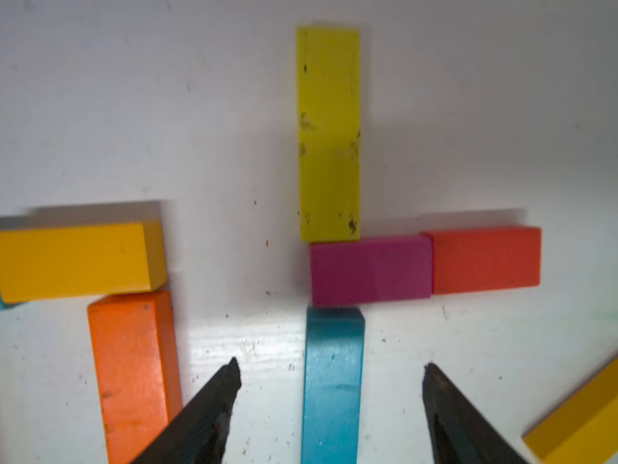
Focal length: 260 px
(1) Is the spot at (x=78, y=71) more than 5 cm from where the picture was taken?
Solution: yes
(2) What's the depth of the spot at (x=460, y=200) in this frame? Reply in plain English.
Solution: The range from the camera to the spot at (x=460, y=200) is 13.5 cm.
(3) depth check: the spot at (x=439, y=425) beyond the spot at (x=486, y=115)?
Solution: no
